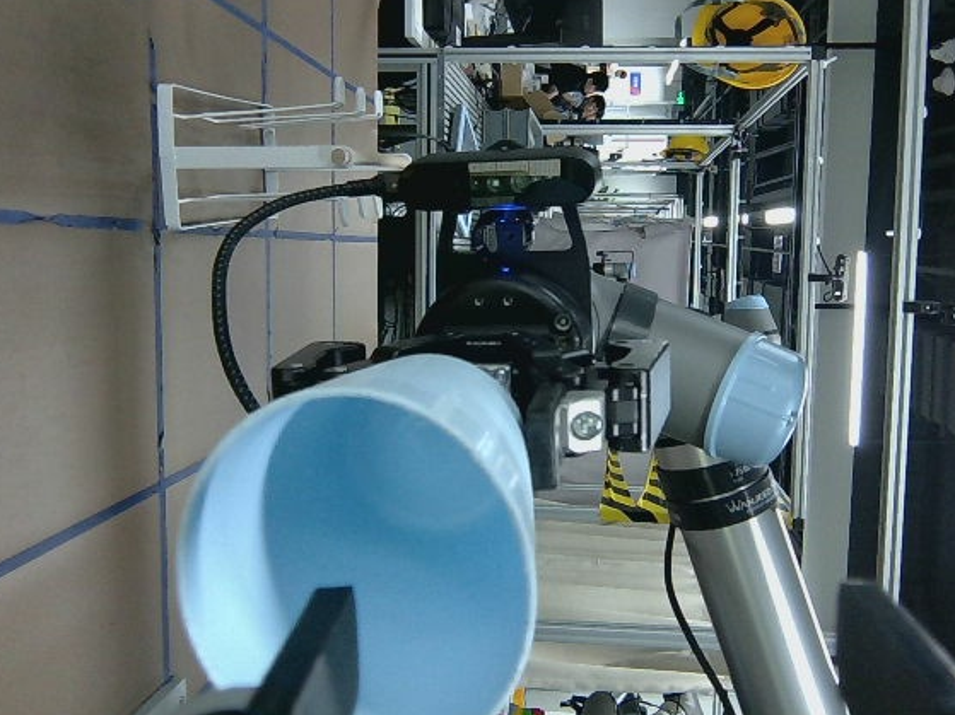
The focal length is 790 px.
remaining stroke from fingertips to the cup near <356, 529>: 57 millimetres
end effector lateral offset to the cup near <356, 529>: 63 millimetres to the left
